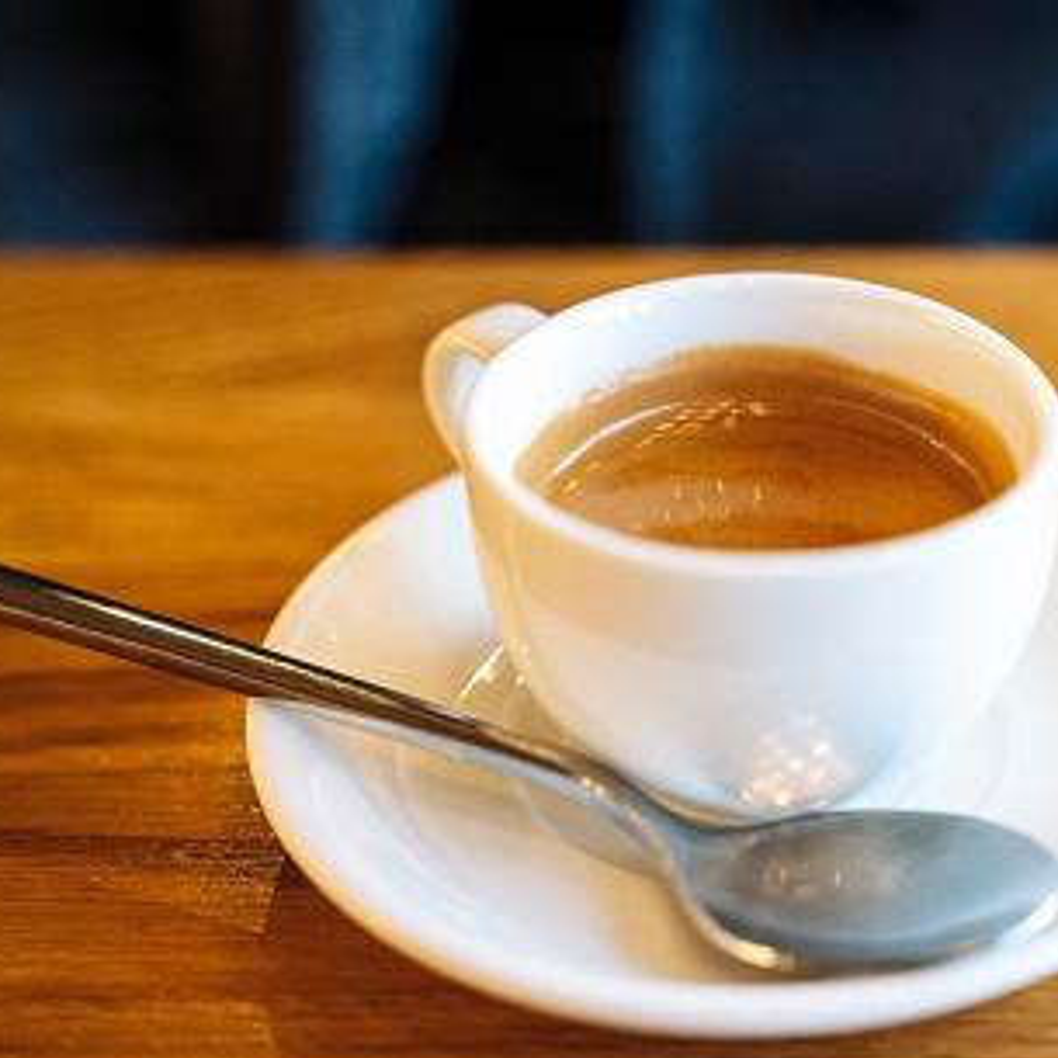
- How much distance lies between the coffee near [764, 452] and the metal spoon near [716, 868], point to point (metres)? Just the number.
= 0.077
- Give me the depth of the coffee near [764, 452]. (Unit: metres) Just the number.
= 0.360
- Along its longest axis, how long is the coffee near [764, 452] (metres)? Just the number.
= 0.069
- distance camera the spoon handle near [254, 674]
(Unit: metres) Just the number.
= 0.320
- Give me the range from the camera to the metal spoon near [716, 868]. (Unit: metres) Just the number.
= 0.306
